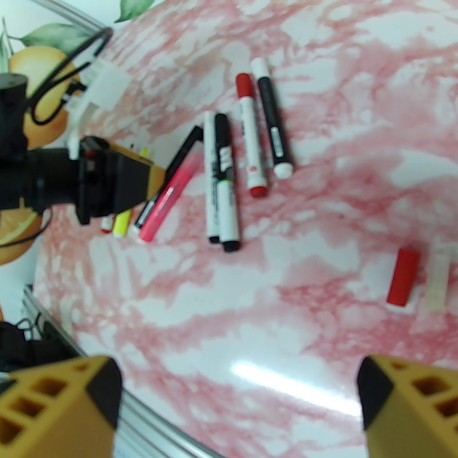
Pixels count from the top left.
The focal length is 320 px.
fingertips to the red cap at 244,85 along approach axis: 0.28 meters
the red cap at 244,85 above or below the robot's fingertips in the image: above
